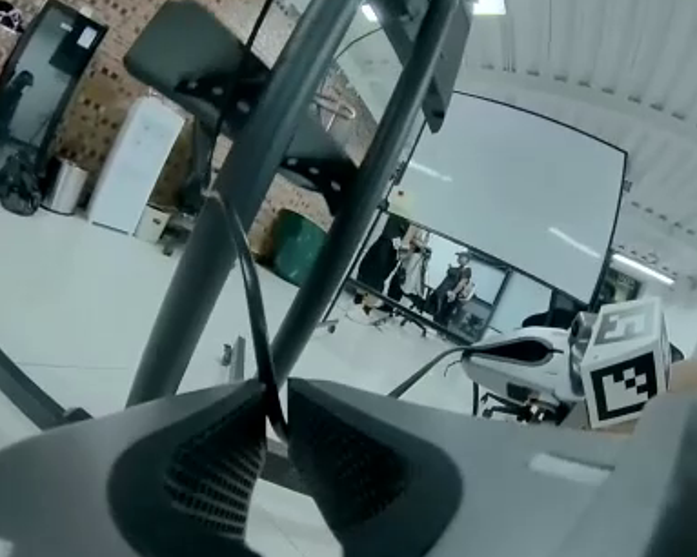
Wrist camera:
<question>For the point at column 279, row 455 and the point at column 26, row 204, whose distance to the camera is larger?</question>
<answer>The point at column 26, row 204.</answer>
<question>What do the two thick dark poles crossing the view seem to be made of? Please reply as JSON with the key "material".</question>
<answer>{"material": "metal"}</answer>
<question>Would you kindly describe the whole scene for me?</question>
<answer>This is a tilted, wide-angle view of an indoor room with a pale floor, seen past two gripper jaws at the bottom. Two thick dark poles cross the middle, with a large white screen and a white device beside a cube bearing black-and-white markers on the right. In the background there are a few people, a white cabinet-like object and a patterned brown wall.</answer>
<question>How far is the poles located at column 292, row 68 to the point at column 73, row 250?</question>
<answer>123.1 cm.</answer>
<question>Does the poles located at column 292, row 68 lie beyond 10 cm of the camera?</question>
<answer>Yes.</answer>
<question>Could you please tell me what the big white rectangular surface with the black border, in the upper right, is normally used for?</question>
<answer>Showing projected images or presentations</answer>
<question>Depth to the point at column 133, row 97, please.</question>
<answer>121.5 cm.</answer>
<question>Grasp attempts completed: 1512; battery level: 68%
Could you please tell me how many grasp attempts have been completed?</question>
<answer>1512 grasp attempts</answer>
